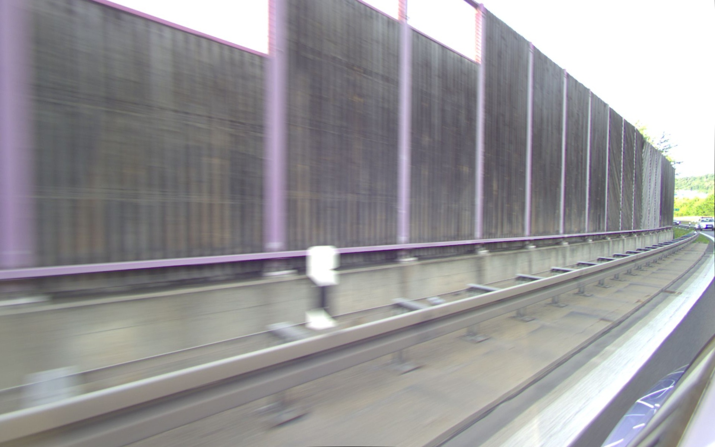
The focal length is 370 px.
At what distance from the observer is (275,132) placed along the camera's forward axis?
377 centimetres

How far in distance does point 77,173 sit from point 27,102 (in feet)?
1.70

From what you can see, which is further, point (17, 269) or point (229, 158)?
point (229, 158)

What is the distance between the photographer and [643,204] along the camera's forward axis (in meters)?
15.4

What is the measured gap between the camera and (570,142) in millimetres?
9144

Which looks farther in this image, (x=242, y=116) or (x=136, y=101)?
(x=242, y=116)

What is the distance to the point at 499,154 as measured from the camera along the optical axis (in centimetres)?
680

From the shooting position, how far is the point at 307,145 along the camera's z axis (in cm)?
403

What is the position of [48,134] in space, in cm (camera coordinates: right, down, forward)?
(-214, -57, 261)

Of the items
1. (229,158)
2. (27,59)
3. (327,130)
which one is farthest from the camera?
(327,130)

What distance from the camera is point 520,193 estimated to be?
746 centimetres

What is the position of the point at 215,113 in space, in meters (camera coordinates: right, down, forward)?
(-1.25, -0.92, 3.35)

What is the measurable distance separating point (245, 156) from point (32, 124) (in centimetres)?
158

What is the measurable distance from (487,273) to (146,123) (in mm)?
5456

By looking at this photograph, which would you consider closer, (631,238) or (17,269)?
(17,269)

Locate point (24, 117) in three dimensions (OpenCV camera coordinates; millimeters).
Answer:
(-2249, -666, 2528)

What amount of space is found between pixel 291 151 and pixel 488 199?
4.09m

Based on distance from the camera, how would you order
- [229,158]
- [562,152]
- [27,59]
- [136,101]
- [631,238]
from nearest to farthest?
[27,59] < [136,101] < [229,158] < [562,152] < [631,238]

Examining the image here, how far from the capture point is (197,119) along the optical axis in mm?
3258

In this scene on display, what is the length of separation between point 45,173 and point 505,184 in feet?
21.9

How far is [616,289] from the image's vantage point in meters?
7.57

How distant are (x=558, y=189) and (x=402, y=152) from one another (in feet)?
18.4

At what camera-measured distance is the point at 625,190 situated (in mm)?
13154
